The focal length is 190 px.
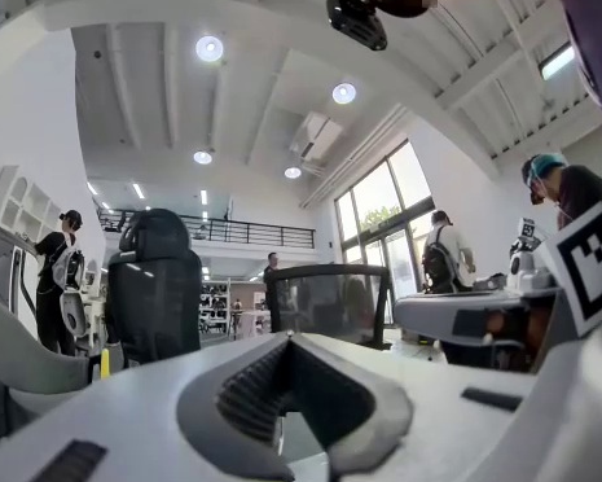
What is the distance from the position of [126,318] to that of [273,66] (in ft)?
16.557

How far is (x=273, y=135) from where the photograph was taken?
206.42 inches

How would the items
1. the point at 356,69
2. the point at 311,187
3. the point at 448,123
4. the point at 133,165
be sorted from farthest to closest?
the point at 311,187 > the point at 133,165 > the point at 448,123 > the point at 356,69

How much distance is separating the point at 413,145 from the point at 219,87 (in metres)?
4.525

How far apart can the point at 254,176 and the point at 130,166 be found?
3887 millimetres

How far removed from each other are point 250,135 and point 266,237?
3169 millimetres

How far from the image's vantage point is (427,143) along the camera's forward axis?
3371 mm

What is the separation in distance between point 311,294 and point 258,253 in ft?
17.335

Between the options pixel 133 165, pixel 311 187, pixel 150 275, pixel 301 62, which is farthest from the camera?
pixel 311 187

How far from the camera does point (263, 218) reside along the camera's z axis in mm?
6257

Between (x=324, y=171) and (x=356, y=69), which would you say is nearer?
(x=356, y=69)

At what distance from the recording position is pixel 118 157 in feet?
13.441

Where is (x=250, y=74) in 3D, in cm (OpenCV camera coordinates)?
(-110.2, -377.6, 352.0)

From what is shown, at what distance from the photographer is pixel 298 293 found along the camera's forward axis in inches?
27.81

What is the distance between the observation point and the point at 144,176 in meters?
4.542

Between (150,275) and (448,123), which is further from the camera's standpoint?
(448,123)

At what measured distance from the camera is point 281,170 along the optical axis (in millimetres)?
6559

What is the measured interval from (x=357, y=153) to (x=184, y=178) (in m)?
4.997

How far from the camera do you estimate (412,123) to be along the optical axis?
3.643 meters

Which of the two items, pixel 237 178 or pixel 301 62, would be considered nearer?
pixel 301 62

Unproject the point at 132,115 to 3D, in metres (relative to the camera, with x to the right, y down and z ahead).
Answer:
(-4.364, -3.279, 3.539)

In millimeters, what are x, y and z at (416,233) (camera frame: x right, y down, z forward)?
(2563, -151, 4026)

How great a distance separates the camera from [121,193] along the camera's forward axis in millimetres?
4382
